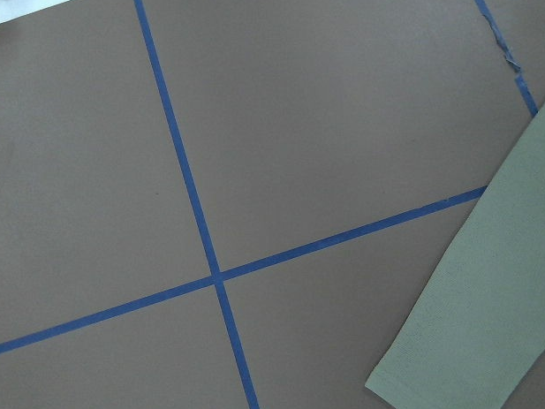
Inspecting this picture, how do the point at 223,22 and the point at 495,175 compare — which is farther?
the point at 223,22

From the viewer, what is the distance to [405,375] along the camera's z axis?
41.6 cm

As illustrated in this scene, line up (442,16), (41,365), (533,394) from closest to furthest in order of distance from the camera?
(533,394)
(41,365)
(442,16)

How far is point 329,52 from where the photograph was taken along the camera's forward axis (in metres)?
0.496

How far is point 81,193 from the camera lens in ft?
1.554

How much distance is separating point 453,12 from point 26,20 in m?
0.536

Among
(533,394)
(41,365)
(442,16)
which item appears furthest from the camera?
(442,16)

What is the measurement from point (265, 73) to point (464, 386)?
1.327ft

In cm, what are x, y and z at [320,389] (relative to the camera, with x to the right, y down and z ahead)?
(4.9, 18.9, 41.8)

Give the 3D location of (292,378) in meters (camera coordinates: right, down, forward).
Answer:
(0.021, 0.179, 0.421)

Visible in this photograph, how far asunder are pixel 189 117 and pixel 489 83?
35.3cm

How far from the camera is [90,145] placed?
486 millimetres

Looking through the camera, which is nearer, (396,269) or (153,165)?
(396,269)

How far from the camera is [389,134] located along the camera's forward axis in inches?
18.54

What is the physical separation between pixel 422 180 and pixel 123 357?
1.236ft

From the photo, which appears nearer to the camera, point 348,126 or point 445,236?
point 445,236

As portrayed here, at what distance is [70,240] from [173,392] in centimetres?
20.3

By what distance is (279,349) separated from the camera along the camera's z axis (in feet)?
1.403

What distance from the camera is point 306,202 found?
0.459 m

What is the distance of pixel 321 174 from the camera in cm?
46.5

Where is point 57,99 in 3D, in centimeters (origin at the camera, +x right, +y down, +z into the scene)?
(-26.1, -12.8, 50.1)

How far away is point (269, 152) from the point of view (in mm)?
473

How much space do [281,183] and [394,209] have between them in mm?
128
